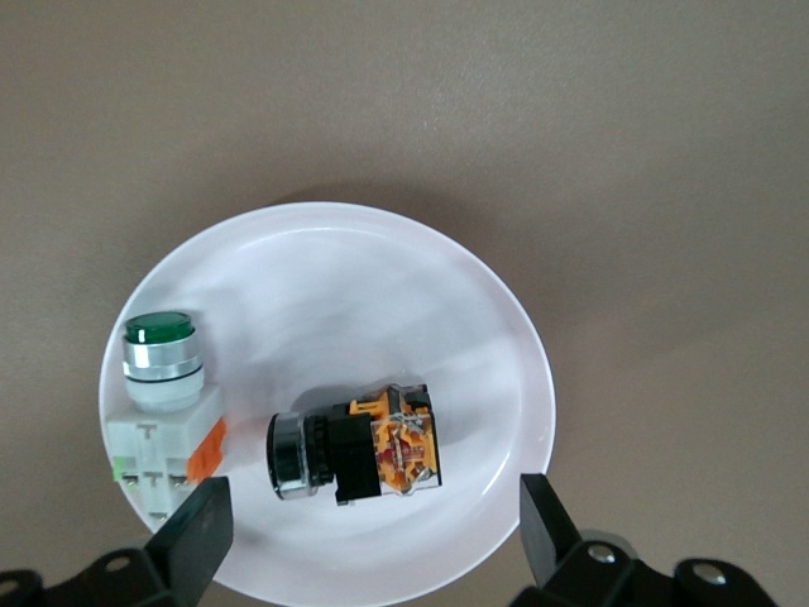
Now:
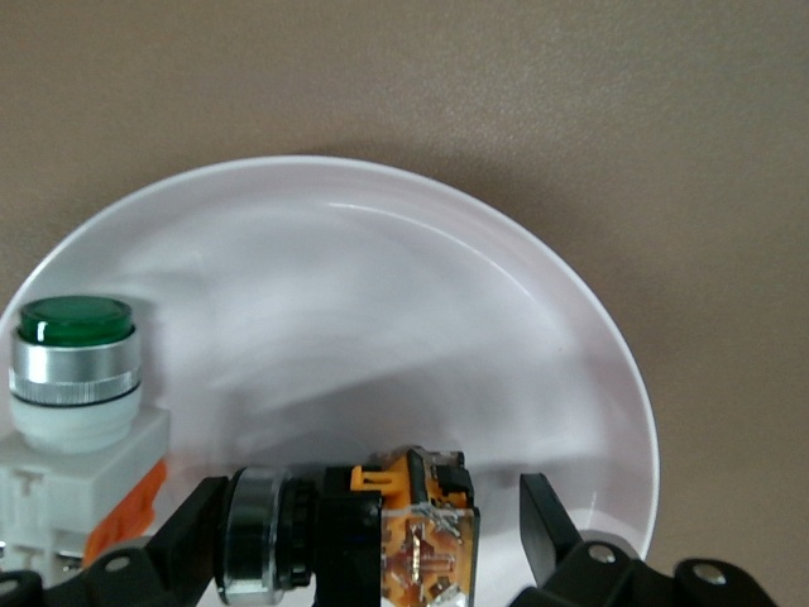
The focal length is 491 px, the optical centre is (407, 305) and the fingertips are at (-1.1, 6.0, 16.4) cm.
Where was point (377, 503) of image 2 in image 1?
[368, 420]
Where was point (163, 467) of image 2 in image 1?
[223, 423]
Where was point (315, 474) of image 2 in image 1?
[326, 411]
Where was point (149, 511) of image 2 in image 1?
[219, 452]
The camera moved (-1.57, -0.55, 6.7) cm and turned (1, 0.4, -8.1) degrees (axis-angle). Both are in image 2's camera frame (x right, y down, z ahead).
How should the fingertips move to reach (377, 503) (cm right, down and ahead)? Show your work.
In image 1: (368, 420)
Lens distortion: small
With the camera's turn undone = (368, 420) rotated by (-1, -0.4, 8.1) degrees = (348, 422)
Disparity in y = 422 - 503 = -81 px
Pixels from centre = 422 - 305 = 117 px
Depth = (focal length × move down - pixels from centre × move ahead) / disparity = (491 × (-0.55) - 117 × 6.7) / (-81) = (-270.05 - 783.9) / (-81) = -1053.95 / (-81) = 13.0 cm
Right of the camera = (x - centre x) × depth / focal length = (377 - 407) × 13.0 / 491 = -0.8 cm
Down from the camera = (y - centre y) × depth / focal length = (503 - 305) × 13.0 / 491 = 5.2 cm
From the fingertips = (right, down, depth) - fingertips = (-0.8, 5.2, 13.0) - (-1.1, 6.0, 16.4) = (0.3, -0.8, -3.4) cm
Would the fingertips close on that exact spot? maybe
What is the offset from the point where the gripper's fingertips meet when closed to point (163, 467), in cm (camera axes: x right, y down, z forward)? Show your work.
In image 1: (223, 423)
Lens distortion: small
With the camera's turn undone = (223, 423) rotated by (-1, -0.4, 8.1) degrees = (203, 405)
Disparity in y = 405 - 467 = -62 px
Pixels from centre = 405 - 305 = 100 px
Depth = (focal length × move down - pixels from centre × move ahead) / disparity = (491 × (-0.55) - 100 × 6.7) / (-62) = (-270.05 - 670) / (-62) = -940.05 / (-62) = 15.2 cm
Right of the camera = (x - centre x) × depth / focal length = (163 - 407) × 15.2 / 491 = -7.6 cm
Down from the camera = (y - centre y) × depth / focal length = (467 - 305) × 15.2 / 491 = 5.0 cm
From the fingertips = (right, down, depth) - fingertips = (-7.6, 5.0, 15.2) - (-1.1, 6.0, 16.4) = (-6.5, -1.0, -1.2) cm
Would the fingertips close on that exact spot? no
